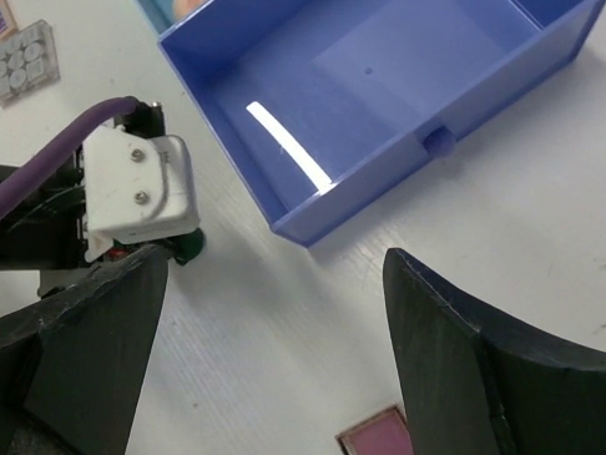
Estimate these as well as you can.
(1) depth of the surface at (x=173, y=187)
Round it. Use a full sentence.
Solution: In this image, the depth of the surface at (x=173, y=187) is roughly 21 centimeters.
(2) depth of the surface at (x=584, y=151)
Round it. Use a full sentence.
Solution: In this image, the depth of the surface at (x=584, y=151) is roughly 31 centimeters.
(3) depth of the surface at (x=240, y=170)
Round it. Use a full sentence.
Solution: In this image, the depth of the surface at (x=240, y=170) is roughly 30 centimeters.
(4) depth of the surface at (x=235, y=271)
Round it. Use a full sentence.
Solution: In this image, the depth of the surface at (x=235, y=271) is roughly 36 centimeters.
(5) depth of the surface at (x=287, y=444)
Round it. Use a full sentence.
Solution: In this image, the depth of the surface at (x=287, y=444) is roughly 33 centimeters.
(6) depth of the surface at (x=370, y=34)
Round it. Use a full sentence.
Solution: In this image, the depth of the surface at (x=370, y=34) is roughly 36 centimeters.
